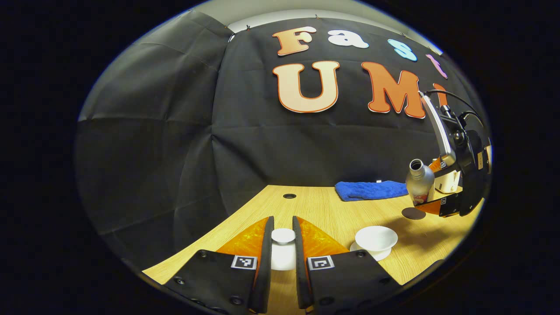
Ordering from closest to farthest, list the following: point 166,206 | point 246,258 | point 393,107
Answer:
point 246,258
point 166,206
point 393,107

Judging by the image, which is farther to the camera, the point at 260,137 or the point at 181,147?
the point at 260,137

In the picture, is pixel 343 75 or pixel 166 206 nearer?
pixel 166 206

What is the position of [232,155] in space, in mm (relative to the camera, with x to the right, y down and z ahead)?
(-246, -26, 696)

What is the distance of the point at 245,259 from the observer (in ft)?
0.197

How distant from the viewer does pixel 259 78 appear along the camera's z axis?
0.614 metres

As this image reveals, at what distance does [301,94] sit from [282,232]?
65.8 cm

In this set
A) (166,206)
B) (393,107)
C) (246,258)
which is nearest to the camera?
(246,258)

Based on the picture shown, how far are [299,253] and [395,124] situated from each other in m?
0.720

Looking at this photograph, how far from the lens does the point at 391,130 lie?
0.494 metres

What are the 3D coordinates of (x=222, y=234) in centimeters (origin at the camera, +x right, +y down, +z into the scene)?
(-14.3, 20.9, 28.0)

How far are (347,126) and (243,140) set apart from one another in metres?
0.506

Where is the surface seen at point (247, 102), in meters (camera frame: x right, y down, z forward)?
(-0.168, -0.333, 0.643)

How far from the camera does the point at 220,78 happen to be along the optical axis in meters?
0.610

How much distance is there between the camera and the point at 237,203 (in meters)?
0.751

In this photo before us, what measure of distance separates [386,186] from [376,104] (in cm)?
42.9

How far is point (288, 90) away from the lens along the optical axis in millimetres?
607

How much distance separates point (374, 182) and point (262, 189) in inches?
23.75

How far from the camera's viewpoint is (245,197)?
745mm

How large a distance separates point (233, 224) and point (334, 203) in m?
0.372

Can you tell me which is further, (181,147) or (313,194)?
(313,194)

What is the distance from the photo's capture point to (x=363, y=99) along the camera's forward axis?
0.503 m

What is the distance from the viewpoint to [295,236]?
0.319 feet
